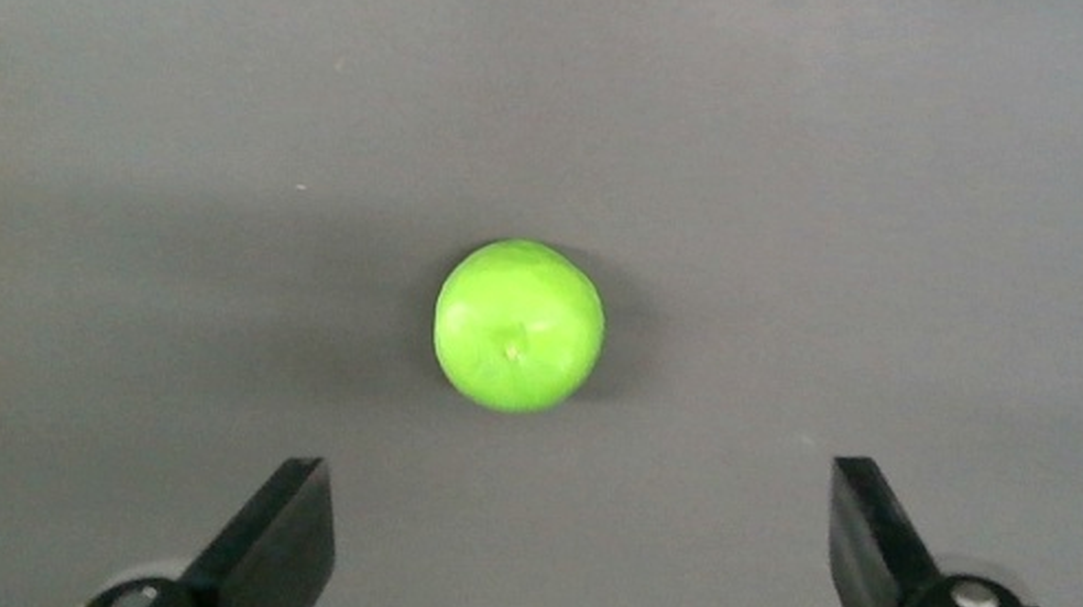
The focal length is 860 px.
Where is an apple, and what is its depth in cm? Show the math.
Position in the image: (520, 324)
Edge pixels: (440, 288), (596, 366)
Size in the image = sqrt((596 - 440)^2 + (366 - 288)^2) = 174 px
True size ≈ 7.8 cm
Distance from the camera = focal length * true size / size in the image = 860 * 7.8 / 174 = 38.6 cm
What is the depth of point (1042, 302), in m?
0.44
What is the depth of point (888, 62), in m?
0.42
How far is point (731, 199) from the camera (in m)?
0.43
